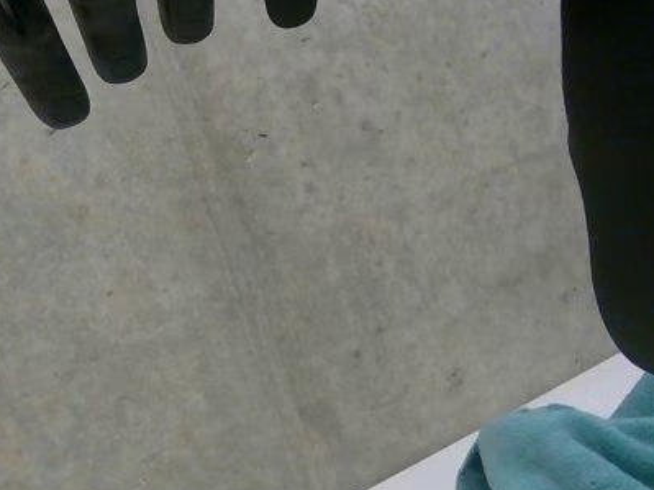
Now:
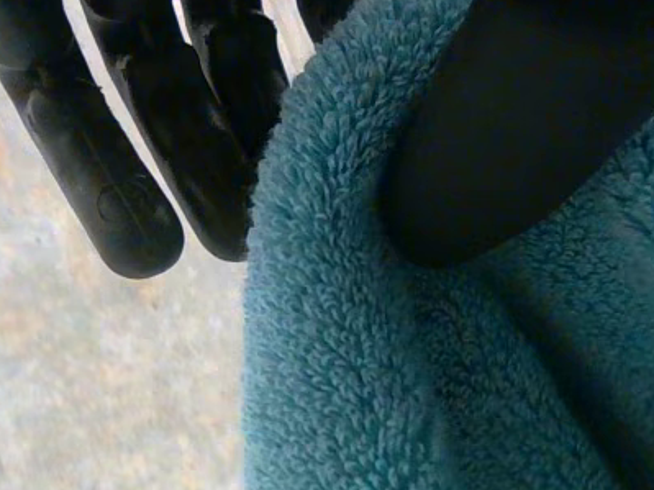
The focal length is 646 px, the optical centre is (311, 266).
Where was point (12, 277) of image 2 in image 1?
out of view
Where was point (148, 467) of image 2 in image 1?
out of view
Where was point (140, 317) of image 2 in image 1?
out of view
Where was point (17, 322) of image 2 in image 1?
out of view
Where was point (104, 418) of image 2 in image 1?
out of view
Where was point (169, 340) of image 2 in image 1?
out of view
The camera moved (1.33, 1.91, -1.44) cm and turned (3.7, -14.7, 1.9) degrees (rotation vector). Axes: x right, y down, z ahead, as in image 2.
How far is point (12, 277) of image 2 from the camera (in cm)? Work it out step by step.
In image 1: out of view, so can't triangulate
Depth: about 67.2 cm
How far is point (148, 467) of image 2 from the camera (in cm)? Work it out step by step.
In image 1: out of view, so can't triangulate
Depth: about 67.0 cm
